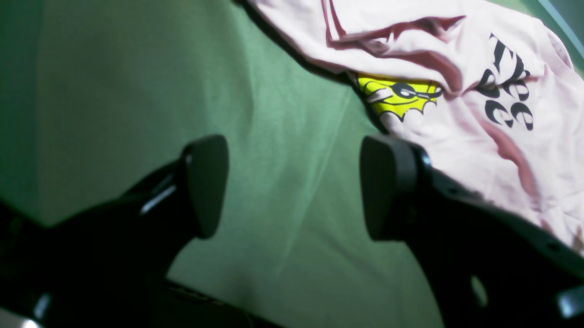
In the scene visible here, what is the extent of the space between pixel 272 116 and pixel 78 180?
0.157m

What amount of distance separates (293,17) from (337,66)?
0.221ft

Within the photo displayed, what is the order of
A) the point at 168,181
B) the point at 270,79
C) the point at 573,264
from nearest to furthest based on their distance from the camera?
1. the point at 573,264
2. the point at 168,181
3. the point at 270,79

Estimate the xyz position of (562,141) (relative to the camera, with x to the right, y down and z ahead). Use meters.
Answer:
(0.389, -0.037, 0.355)

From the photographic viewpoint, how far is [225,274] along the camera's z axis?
0.190m

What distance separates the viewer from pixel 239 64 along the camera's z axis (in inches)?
9.25

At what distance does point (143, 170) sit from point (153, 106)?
54mm

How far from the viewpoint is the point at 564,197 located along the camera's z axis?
325 mm

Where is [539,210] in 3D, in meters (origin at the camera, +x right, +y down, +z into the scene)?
(0.302, 0.055, 0.304)

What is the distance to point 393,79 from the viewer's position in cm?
28.1

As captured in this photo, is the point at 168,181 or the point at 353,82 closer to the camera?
the point at 168,181

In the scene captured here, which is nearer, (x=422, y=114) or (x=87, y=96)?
(x=87, y=96)

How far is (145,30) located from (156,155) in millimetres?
114

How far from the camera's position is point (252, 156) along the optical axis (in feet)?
0.718

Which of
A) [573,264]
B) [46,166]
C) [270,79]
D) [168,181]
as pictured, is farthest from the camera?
[270,79]

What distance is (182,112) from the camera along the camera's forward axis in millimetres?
210

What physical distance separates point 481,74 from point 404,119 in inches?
6.04

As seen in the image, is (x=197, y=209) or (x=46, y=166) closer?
(x=197, y=209)

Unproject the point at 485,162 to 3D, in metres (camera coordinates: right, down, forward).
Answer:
(0.227, -0.005, 0.297)

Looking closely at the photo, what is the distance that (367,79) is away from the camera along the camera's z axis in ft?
0.886

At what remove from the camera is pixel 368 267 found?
0.227m

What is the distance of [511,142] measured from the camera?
316 millimetres

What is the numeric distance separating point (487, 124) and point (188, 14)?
1.195ft
